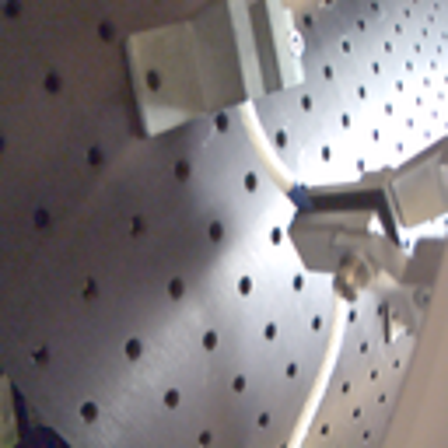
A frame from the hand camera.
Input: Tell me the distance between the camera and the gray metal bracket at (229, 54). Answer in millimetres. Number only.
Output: 122
